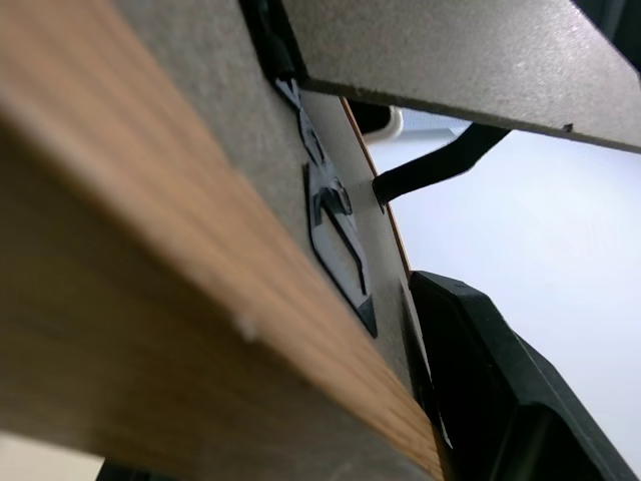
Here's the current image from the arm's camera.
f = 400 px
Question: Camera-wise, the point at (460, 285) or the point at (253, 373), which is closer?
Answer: point at (253, 373)

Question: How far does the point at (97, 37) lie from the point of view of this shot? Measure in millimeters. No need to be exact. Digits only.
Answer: 26

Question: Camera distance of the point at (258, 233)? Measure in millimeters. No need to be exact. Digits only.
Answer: 35

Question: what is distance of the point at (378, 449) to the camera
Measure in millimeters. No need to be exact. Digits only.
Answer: 44

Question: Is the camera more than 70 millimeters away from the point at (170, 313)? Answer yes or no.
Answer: No

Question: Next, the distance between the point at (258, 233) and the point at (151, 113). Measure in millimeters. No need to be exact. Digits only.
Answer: 13

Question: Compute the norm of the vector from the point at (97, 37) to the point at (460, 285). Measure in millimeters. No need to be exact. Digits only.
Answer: 76

